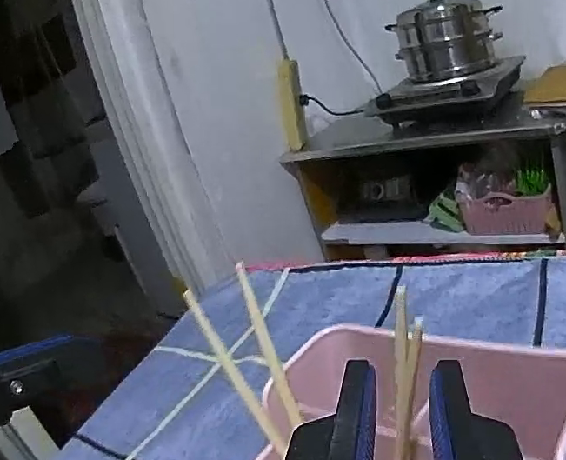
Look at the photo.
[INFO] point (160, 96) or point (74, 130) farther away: Point (74, 130)
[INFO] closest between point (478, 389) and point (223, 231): Point (478, 389)
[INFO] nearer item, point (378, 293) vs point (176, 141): Point (378, 293)
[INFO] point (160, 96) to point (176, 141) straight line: 0.1 metres
